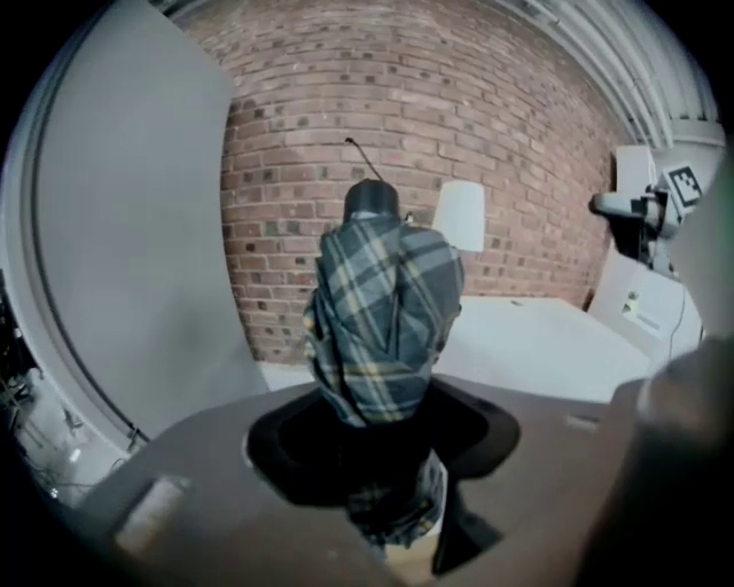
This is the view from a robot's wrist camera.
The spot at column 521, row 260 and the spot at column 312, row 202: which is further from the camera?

spot at column 521, row 260

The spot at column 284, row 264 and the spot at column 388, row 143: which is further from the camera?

spot at column 284, row 264

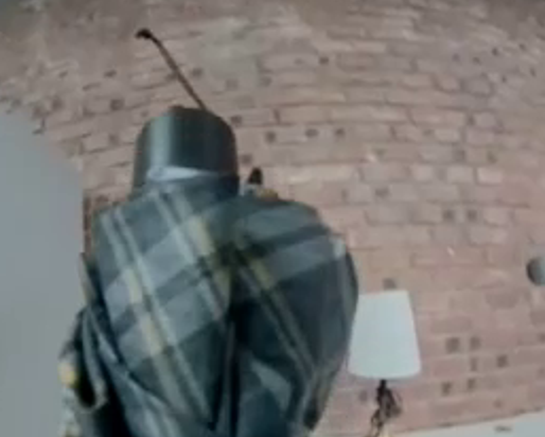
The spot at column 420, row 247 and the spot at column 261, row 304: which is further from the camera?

spot at column 420, row 247

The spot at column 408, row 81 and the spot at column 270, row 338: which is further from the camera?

spot at column 408, row 81

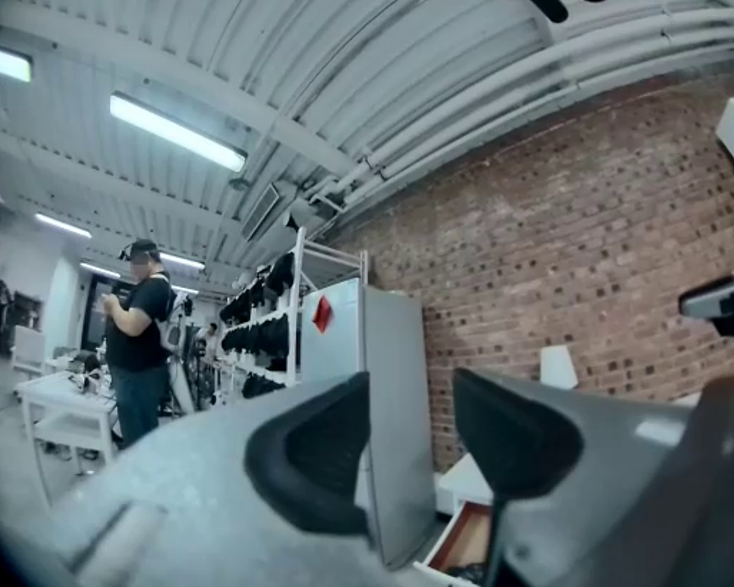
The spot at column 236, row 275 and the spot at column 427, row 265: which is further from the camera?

spot at column 236, row 275

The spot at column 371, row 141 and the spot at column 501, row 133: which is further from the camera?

spot at column 371, row 141

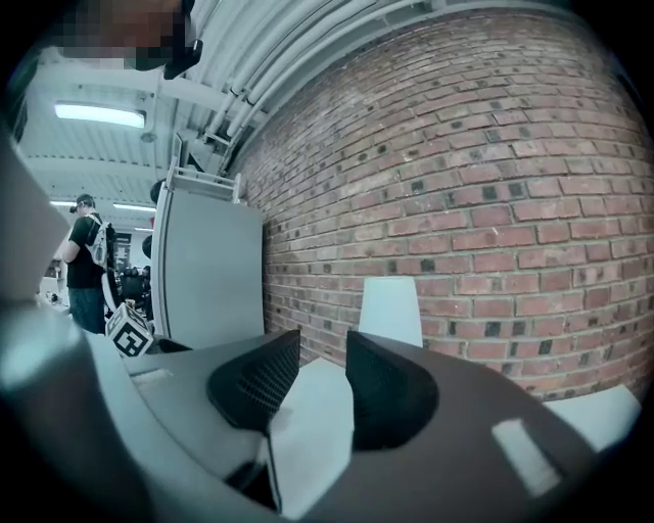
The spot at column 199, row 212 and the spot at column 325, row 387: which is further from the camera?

spot at column 199, row 212

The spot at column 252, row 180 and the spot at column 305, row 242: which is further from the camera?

spot at column 252, row 180

